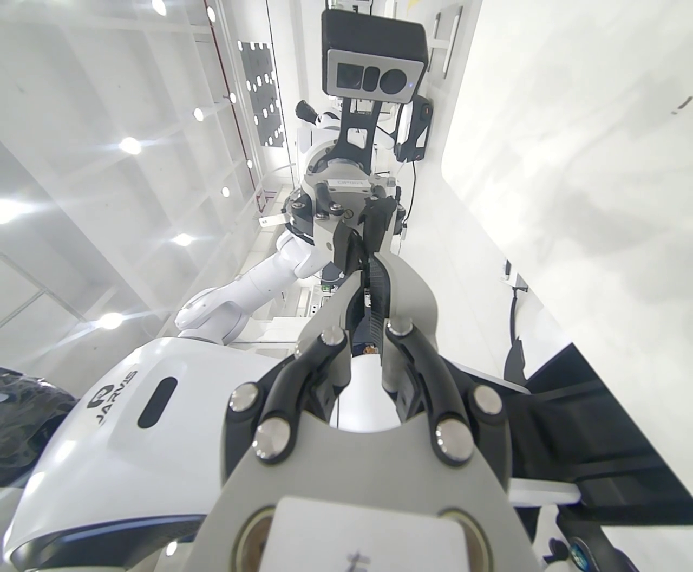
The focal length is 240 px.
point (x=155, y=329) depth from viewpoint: 4.76 m
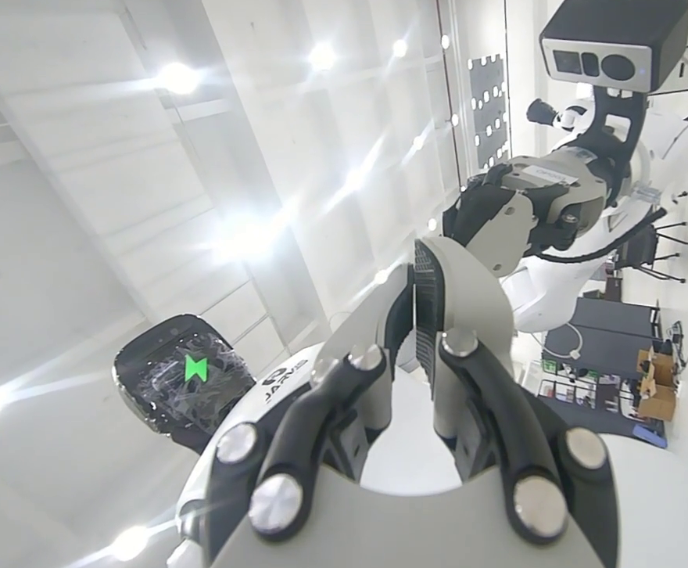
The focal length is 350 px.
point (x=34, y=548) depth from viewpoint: 4.25 m
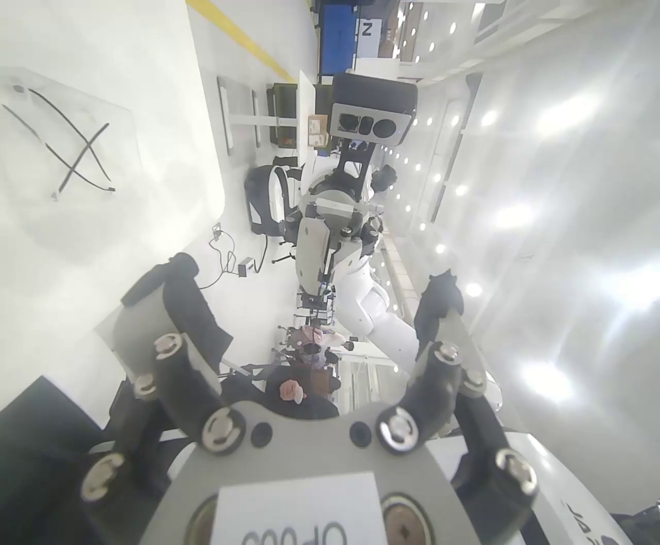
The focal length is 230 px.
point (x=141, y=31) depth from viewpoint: 0.29 m
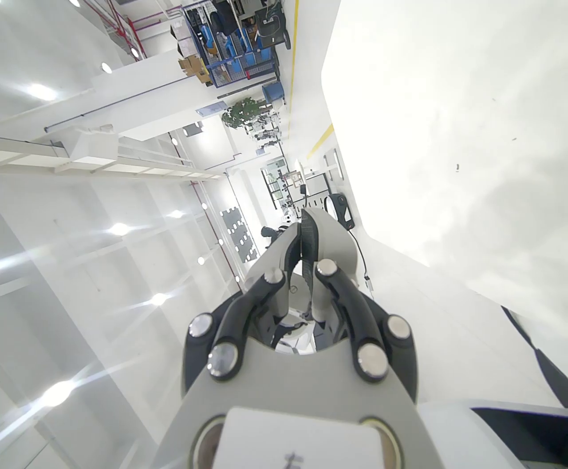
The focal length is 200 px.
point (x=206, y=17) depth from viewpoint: 3.53 m
